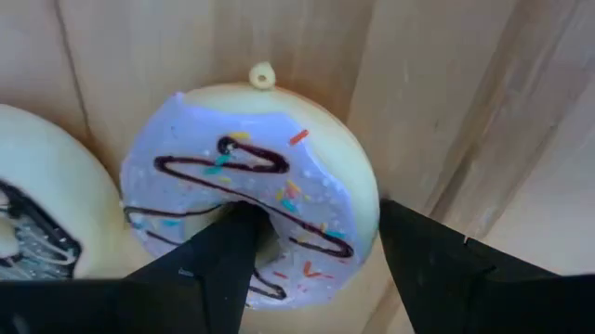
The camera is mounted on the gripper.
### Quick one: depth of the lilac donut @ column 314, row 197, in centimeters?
It's roughly 8.2 cm from the lens.

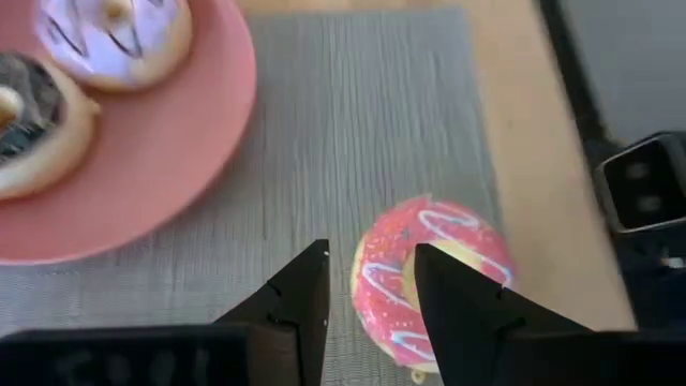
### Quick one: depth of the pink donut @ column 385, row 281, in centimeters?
It's roughly 17.3 cm from the lens.

